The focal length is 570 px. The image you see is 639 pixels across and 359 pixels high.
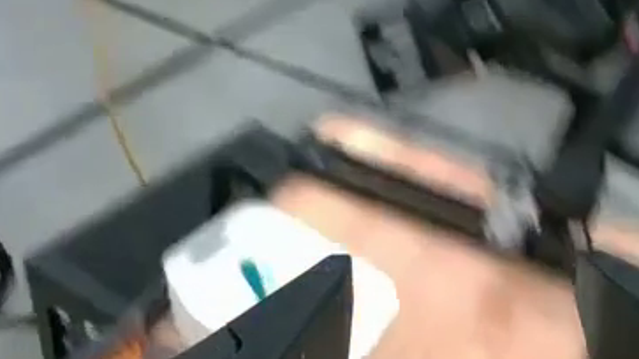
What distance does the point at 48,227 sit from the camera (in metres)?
1.805

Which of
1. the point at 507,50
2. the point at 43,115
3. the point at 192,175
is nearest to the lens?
the point at 507,50

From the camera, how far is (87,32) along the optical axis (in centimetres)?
276.2

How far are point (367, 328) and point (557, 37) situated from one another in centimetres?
33.4

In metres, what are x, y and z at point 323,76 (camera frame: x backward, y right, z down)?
(-2.837, 0.027, -0.508)

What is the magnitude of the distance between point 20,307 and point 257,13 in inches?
85.59

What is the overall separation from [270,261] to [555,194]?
36.3cm

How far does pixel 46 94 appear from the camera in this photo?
7.677 ft

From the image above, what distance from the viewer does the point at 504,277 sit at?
721 mm

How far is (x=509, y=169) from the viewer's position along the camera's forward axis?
0.876 m

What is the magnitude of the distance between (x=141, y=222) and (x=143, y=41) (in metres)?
1.916

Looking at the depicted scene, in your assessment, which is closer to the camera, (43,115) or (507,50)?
(507,50)

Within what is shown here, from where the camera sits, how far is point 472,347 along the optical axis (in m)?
0.623

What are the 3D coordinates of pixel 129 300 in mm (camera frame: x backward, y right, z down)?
(-942, -290, 187)

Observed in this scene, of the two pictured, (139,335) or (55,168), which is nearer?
(139,335)

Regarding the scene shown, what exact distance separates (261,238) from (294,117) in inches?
74.77

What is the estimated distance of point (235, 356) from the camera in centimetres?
6.9

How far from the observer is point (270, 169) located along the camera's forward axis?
782 millimetres

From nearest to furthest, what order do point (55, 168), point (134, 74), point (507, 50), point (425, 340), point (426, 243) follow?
point (507, 50), point (425, 340), point (426, 243), point (55, 168), point (134, 74)

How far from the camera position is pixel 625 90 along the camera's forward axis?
622 mm

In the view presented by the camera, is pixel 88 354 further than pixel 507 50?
Yes

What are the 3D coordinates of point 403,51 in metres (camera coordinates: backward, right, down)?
(-0.345, 0.052, -0.078)

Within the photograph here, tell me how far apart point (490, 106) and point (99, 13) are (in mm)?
1985
